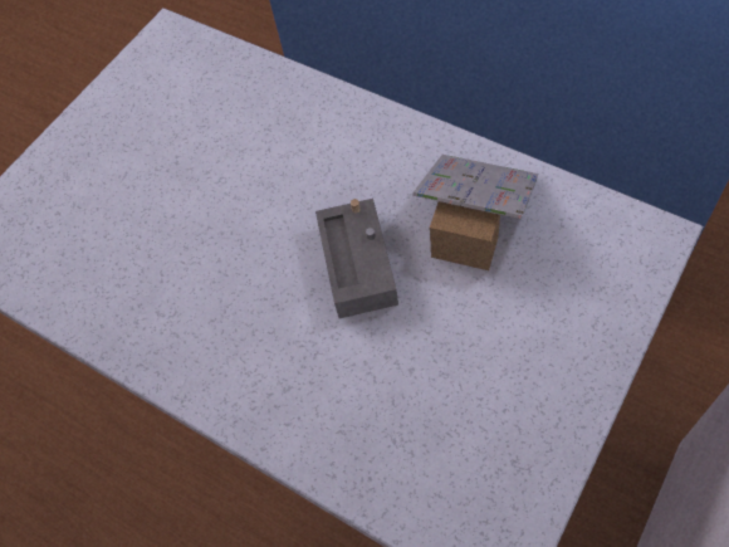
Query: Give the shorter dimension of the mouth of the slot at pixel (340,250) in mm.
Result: 26mm
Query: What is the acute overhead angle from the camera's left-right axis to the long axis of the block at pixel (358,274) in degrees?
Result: 78°
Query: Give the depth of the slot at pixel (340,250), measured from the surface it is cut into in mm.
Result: 8mm
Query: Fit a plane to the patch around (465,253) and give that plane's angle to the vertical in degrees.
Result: 0°
